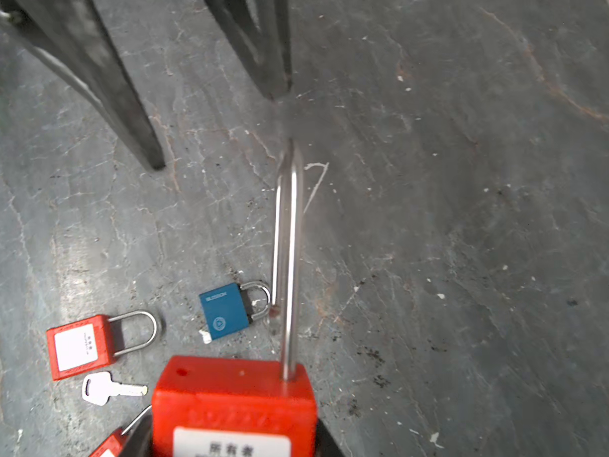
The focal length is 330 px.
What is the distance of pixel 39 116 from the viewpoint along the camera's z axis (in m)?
0.290

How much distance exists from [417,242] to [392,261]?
3.2 centimetres

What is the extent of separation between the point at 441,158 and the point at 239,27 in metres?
0.293

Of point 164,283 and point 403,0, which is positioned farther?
point 403,0

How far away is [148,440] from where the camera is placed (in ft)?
0.239

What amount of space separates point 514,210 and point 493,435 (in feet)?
0.638

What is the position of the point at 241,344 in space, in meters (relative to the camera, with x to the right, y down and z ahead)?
(-0.056, 0.095, 0.284)

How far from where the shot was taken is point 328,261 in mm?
323

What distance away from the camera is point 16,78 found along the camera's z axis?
0.294 metres

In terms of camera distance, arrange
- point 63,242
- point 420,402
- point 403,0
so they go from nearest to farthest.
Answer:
point 63,242
point 420,402
point 403,0

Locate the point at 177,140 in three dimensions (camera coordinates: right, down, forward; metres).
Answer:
(-0.127, -0.082, 0.318)

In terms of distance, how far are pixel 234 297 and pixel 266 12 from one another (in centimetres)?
21.0

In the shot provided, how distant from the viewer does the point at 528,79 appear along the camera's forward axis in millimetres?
431

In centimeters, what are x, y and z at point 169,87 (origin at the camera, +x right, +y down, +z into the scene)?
(-14.0, -13.7, 33.2)

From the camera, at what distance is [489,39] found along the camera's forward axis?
17.18 inches

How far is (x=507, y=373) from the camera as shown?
33.6 centimetres

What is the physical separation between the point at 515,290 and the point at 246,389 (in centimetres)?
34.6

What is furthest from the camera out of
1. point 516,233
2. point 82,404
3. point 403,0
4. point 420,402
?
point 403,0

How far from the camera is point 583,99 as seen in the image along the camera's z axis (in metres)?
0.439

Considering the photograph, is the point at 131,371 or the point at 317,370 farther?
the point at 317,370

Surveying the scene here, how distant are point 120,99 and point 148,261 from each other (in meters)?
0.220

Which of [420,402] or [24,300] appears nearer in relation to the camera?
[24,300]

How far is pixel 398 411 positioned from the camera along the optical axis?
30.3 cm
